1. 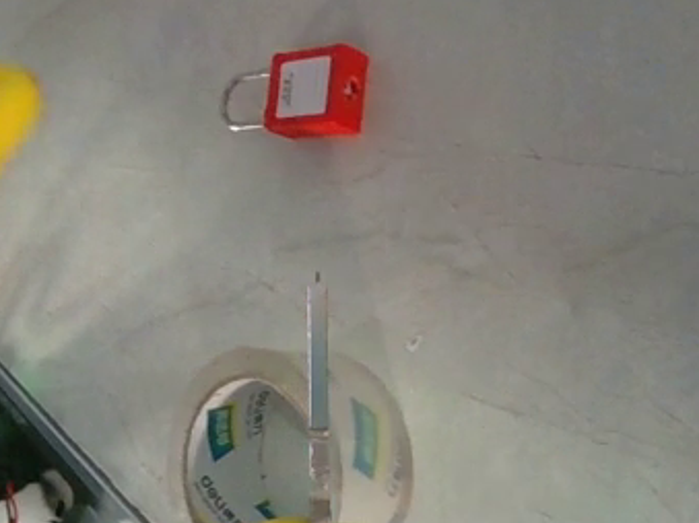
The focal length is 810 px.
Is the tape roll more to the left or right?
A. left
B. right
A
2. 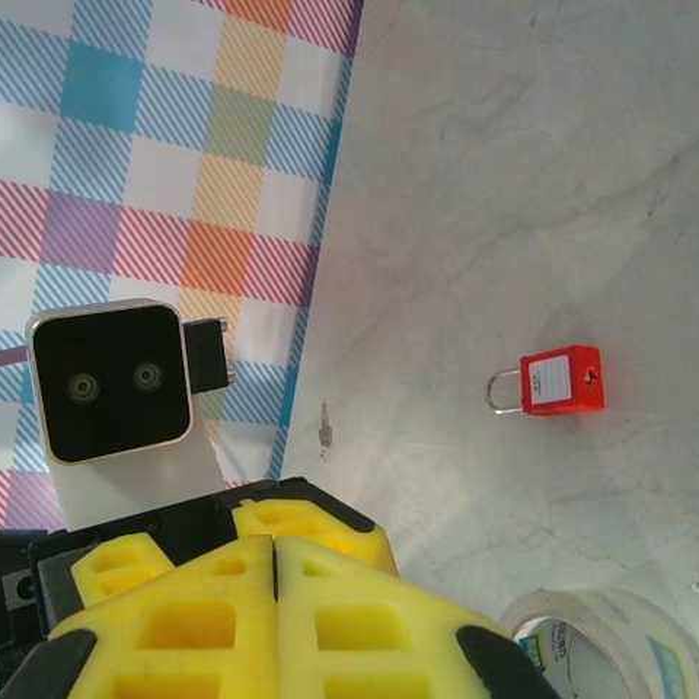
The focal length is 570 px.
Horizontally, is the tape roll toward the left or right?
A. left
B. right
B
